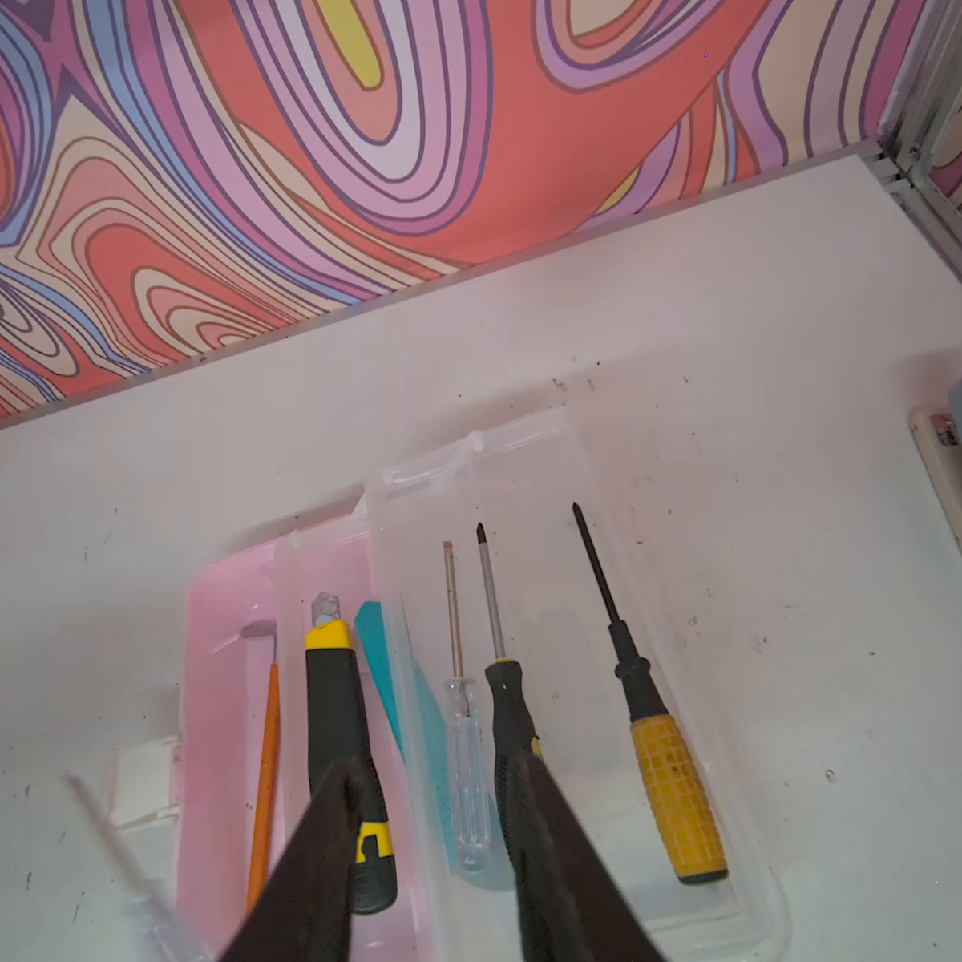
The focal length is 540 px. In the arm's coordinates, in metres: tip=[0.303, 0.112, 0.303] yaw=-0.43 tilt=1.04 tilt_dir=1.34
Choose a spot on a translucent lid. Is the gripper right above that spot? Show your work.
Translucent lid: pixel (537, 491)
Where the gripper would land: (567, 813)
Error right in the image ≈ 0.014 m, after correcting for the viewing angle (in raw pixels, the point is left of the landing spot)
Error up in the image ≈ 0.146 m
Image right, in the arm's axes = (cos(yaw), sin(yaw)) = (cos(-0.43), sin(-0.43)) = (0.909, -0.417)
Image up, in the arm's axes = (-sin(yaw), cos(yaw)) = (0.417, 0.909)
Move = error right * image right + error up * image up = 0.014 * (0.909, -0.417) + 0.146 * (0.417, 0.909) = (0.074, 0.127) m
New position = tip + move = (0.303, 0.112) + (0.074, 0.127) = (0.377, 0.239) m
Length of the move = sqrt(0.074^2 + 0.127^2) = 0.147 m
Lined up (within 0.02 m)? 0.147 >= 0.02, so no
